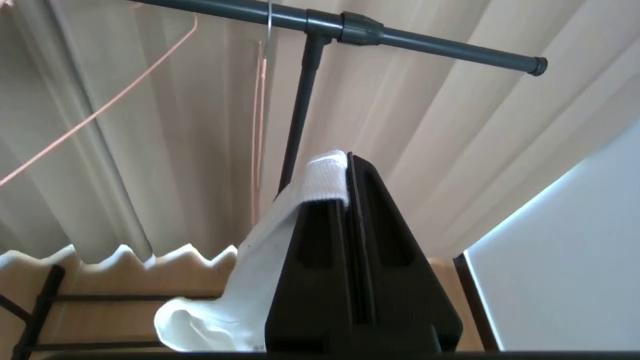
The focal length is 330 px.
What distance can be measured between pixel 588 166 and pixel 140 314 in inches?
70.89

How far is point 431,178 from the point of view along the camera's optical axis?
1.123m

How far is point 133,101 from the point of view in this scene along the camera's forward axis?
0.729 metres

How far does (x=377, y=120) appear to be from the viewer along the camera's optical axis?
0.878 m

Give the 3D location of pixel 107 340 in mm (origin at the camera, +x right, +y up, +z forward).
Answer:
(-813, -626, 1241)

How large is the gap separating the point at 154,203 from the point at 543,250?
4.800 ft

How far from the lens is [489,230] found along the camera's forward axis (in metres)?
1.516

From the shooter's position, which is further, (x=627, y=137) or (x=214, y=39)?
(x=627, y=137)

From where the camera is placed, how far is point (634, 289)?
38.35 inches

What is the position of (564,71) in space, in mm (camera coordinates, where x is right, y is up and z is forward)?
(634, 278, 810)

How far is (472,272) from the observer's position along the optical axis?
1.601 metres

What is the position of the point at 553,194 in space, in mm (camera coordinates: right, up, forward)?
(916, -55, 1227)

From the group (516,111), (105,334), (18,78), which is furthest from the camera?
(105,334)

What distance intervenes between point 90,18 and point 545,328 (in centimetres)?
170.9

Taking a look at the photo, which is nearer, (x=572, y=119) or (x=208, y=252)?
(x=572, y=119)

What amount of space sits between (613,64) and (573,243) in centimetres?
65.0

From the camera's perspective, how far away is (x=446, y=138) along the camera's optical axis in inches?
37.80

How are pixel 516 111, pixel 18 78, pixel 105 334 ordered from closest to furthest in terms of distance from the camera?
1. pixel 18 78
2. pixel 516 111
3. pixel 105 334

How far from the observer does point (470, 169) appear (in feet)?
3.612

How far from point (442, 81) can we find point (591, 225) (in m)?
0.817

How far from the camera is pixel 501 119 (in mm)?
922

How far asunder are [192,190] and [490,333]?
144.4cm

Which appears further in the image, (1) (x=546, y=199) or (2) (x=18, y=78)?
(1) (x=546, y=199)
